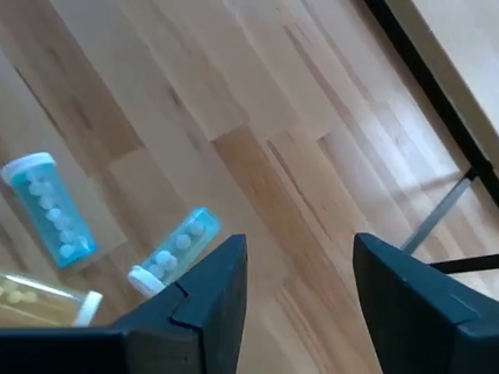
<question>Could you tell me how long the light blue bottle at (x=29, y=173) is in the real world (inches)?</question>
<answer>2.5 inches</answer>
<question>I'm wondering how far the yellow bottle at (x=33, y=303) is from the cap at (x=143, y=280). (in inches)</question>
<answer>2.3 inches</answer>
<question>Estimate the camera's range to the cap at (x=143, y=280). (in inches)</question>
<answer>8.6 inches</answer>
